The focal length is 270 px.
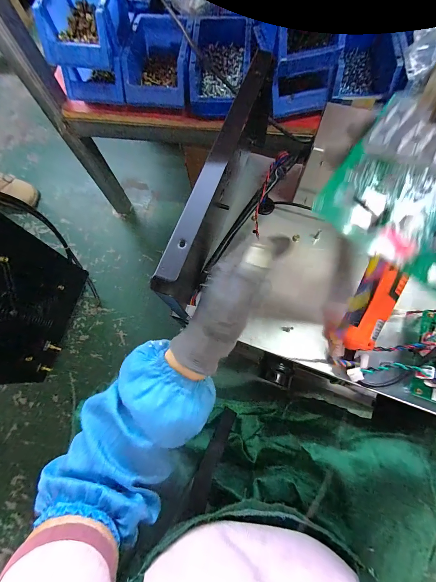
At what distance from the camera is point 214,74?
49.7 cm

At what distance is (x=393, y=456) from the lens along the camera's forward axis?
32.0cm

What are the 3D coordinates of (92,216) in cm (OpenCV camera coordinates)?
(-40.9, -24.1, 87.1)

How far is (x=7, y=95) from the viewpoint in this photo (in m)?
0.971

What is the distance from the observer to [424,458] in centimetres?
32.5

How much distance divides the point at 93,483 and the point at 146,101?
561 mm

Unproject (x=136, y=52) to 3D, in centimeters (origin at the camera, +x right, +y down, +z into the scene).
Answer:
(-14.5, -42.4, 47.6)

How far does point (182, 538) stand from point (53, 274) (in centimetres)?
55.2

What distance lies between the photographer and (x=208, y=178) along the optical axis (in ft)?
0.784

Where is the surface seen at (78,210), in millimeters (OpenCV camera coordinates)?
(-455, -262, 876)

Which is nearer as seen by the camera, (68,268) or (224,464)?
(224,464)

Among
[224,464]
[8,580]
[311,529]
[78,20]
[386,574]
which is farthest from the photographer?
[78,20]

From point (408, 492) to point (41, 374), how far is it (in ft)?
2.356

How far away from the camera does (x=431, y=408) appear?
294 millimetres

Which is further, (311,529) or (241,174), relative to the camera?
(241,174)

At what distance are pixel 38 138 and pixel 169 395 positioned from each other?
3.785ft

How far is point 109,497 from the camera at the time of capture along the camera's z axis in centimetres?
23.7

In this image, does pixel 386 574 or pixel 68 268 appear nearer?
pixel 386 574

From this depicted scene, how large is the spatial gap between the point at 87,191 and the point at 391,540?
1.066 m

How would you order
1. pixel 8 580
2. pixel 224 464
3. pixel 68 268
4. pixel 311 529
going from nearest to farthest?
pixel 8 580 < pixel 311 529 < pixel 224 464 < pixel 68 268

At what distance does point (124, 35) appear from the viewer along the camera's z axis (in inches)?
17.81

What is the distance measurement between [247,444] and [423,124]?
0.456 metres

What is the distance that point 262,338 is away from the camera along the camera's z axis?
0.363 m
